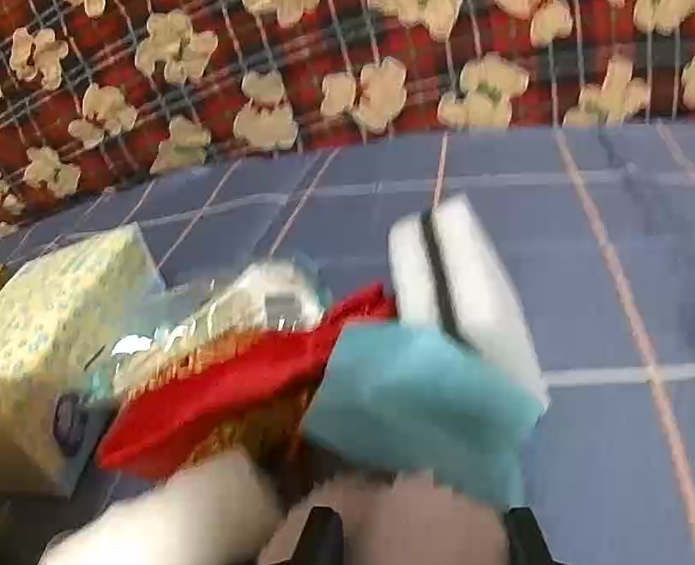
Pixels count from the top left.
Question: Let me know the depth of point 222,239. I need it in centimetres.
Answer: 34.3

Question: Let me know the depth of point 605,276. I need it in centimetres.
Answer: 22.1

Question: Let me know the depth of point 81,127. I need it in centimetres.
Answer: 45.8

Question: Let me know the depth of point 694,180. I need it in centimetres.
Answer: 28.8

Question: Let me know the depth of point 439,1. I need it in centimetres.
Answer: 37.0

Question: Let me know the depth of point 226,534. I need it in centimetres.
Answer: 12.6

